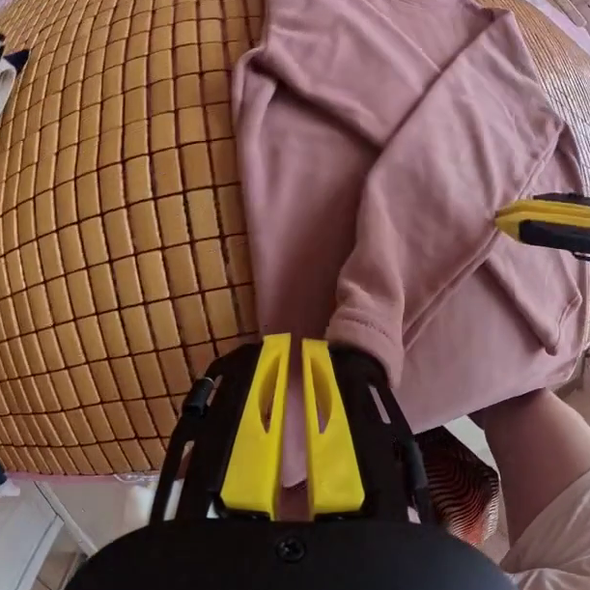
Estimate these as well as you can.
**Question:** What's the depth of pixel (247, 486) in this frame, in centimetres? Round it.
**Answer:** Roughly 6cm from the viewpoint.

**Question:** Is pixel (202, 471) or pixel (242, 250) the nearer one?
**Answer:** Pixel (202, 471) is nearer.

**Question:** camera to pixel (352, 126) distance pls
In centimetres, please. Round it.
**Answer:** Its depth is about 22cm.

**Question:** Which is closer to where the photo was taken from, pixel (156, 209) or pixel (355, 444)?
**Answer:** Pixel (355, 444) is nearer the lens.

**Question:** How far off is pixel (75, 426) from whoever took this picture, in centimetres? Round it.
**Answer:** Depth: 20cm.

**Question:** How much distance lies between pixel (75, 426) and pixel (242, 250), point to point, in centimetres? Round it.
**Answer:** 24cm or so.

